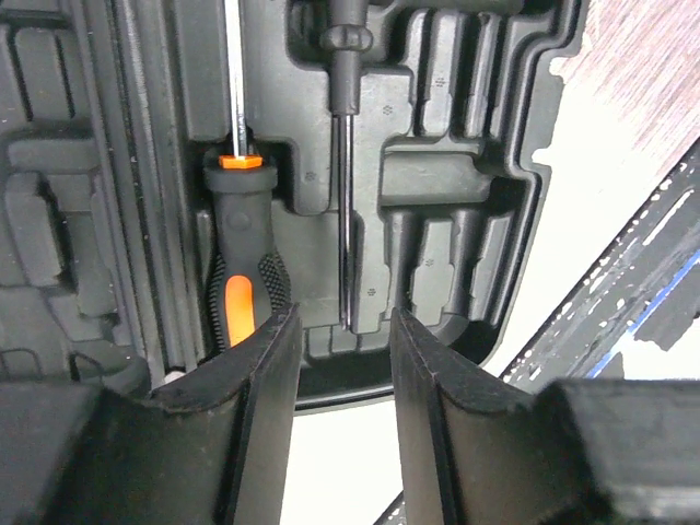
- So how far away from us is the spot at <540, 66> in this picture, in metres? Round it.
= 0.15
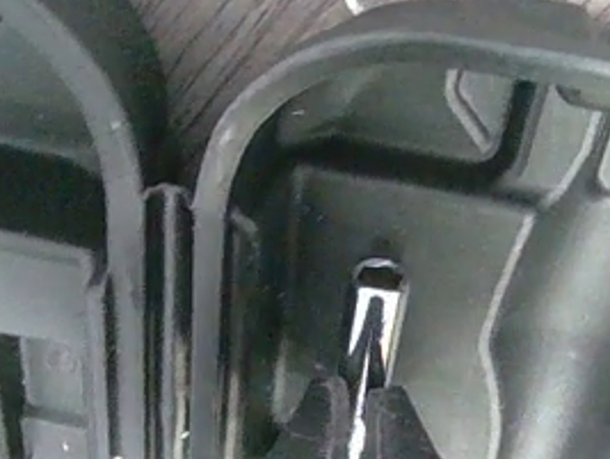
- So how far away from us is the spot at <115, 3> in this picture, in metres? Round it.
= 0.12
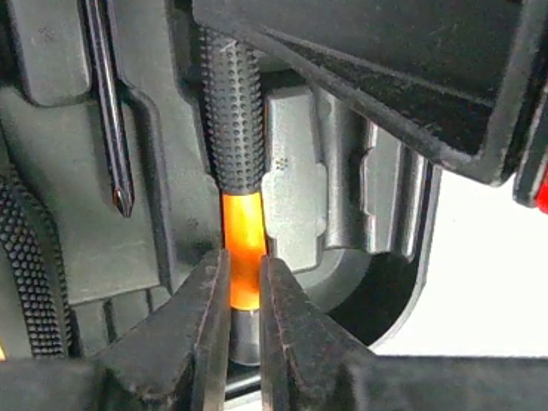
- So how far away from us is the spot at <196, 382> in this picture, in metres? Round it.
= 0.08
